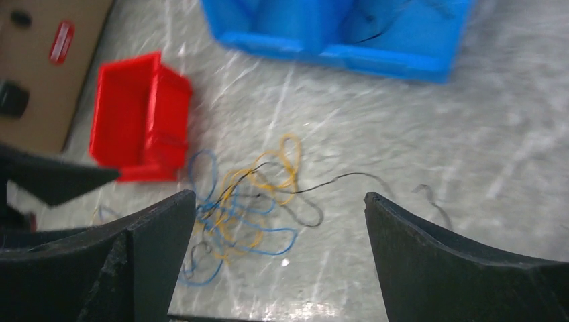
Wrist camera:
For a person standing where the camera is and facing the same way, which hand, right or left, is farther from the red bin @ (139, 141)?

right

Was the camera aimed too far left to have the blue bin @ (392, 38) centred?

yes

